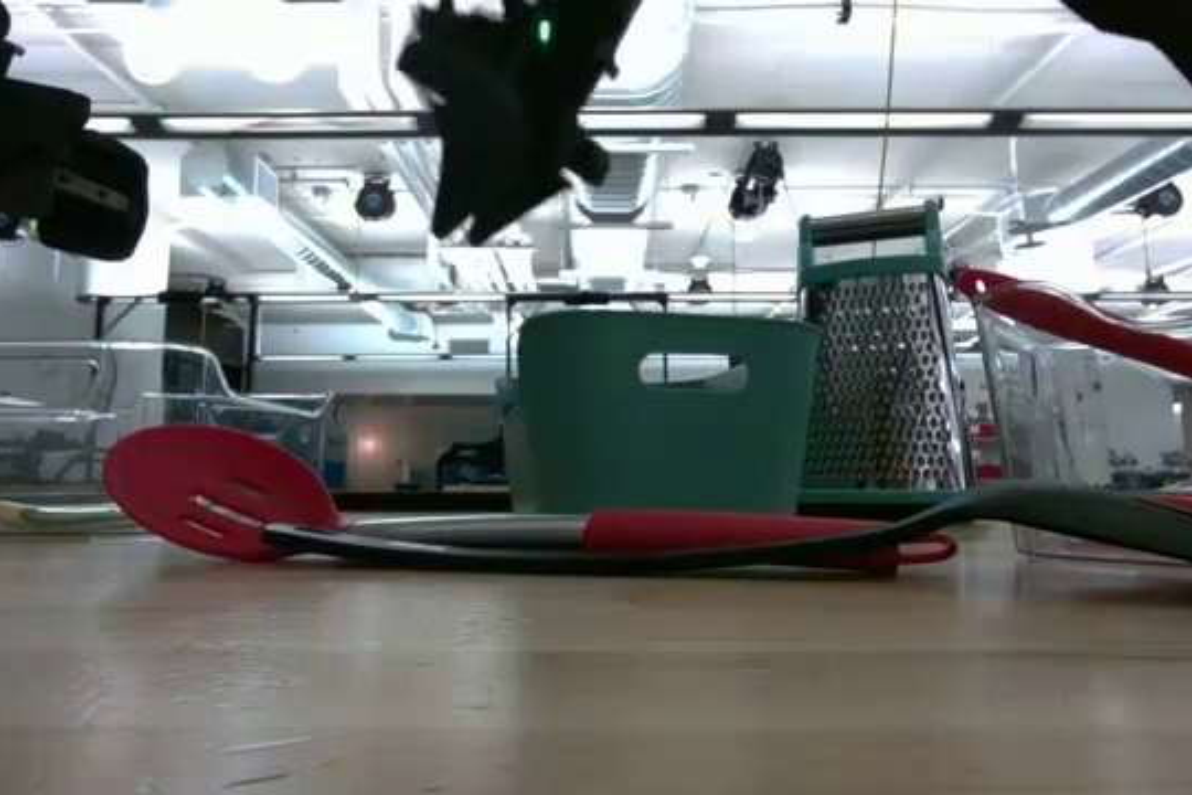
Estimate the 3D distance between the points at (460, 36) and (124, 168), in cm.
20.2
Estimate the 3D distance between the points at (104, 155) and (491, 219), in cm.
22.0
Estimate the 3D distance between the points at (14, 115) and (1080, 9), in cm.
54.9
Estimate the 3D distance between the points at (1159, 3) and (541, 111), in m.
0.340
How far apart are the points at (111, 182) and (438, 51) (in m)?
0.202
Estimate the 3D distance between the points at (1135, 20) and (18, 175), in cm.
57.3
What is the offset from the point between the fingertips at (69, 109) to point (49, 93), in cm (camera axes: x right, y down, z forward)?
-0.5, -0.4, -0.5
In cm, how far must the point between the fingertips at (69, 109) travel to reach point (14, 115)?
2.0
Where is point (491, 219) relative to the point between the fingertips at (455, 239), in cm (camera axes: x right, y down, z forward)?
2.1, -1.6, 1.3
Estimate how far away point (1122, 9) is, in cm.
40.6
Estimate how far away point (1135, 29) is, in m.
0.410
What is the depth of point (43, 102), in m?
0.287
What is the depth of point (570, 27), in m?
0.406
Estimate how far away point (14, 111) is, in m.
0.287
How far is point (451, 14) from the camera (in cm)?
41.4
